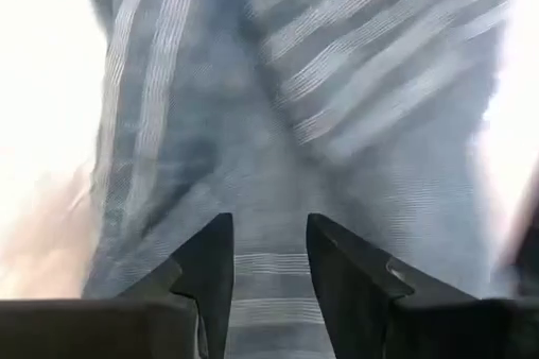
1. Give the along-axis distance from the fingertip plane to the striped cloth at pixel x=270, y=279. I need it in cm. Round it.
4 centimetres
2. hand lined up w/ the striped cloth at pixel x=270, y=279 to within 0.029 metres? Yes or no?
no
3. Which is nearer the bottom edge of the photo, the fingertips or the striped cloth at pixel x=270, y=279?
the striped cloth at pixel x=270, y=279
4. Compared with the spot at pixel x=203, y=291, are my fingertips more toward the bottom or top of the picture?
top
